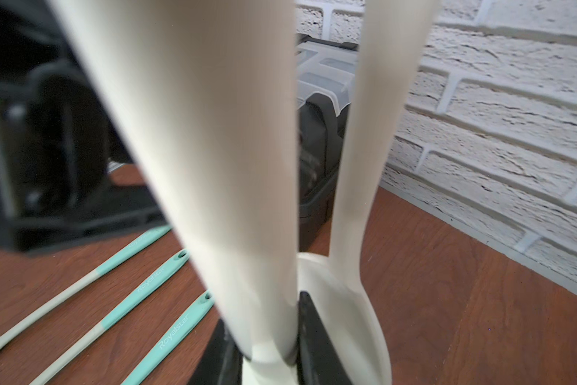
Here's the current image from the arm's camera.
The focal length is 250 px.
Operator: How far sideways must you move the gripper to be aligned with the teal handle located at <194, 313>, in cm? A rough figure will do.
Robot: 8 cm left, more or less.
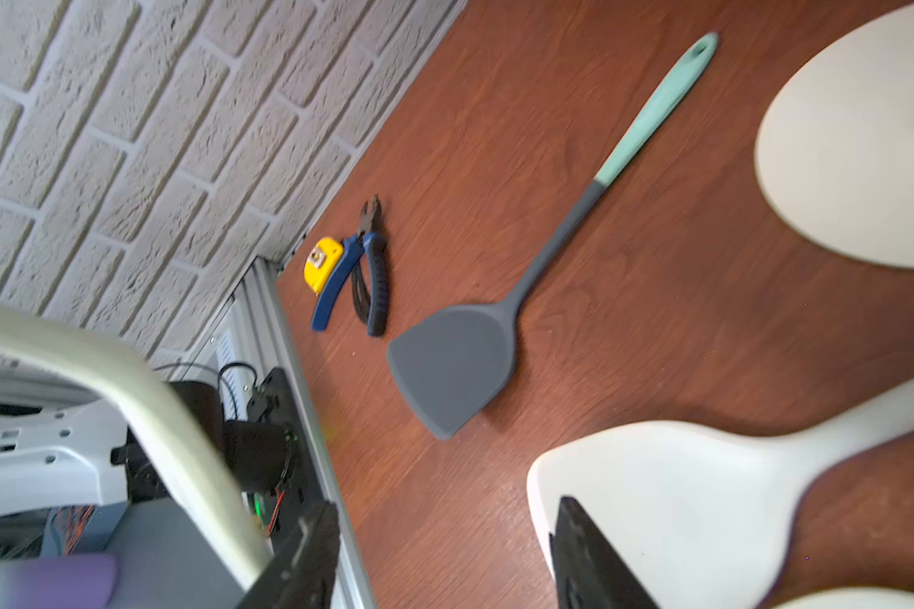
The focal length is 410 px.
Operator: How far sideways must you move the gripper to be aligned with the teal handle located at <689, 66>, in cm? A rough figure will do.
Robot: 16 cm right, more or less.
